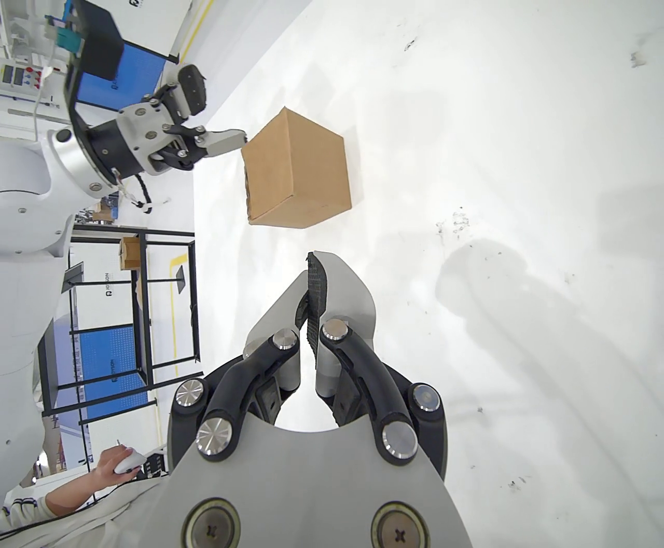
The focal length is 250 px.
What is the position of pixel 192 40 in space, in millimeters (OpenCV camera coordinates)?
(-1098, -2033, 2126)

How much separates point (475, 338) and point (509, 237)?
0.08 metres

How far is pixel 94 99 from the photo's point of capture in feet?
8.95

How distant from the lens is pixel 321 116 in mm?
292

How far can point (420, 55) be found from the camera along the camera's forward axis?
0.20 m

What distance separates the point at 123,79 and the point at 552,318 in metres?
3.86

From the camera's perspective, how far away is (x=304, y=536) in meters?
0.04

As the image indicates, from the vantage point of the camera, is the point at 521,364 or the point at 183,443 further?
the point at 521,364

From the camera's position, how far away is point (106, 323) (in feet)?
9.93

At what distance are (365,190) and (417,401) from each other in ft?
0.70

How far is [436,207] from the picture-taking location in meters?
0.20

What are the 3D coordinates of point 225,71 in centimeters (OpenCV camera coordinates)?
(-62.0, -135.5, 168.3)

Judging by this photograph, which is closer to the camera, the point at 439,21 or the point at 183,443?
the point at 183,443

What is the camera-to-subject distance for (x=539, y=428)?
0.15 meters

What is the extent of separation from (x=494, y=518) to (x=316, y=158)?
322mm

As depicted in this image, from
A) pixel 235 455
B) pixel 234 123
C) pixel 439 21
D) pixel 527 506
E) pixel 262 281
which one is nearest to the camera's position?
pixel 235 455

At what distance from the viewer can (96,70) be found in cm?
19.2

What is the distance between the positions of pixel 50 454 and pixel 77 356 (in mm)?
1615

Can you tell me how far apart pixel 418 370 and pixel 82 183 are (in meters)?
0.36

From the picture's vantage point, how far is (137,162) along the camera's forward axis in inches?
10.15

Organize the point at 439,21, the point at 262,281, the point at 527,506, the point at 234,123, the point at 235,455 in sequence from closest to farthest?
the point at 235,455 → the point at 527,506 → the point at 439,21 → the point at 262,281 → the point at 234,123

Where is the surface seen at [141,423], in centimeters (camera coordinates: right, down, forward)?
(-205.0, 186.6, 288.8)

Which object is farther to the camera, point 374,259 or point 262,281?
point 262,281
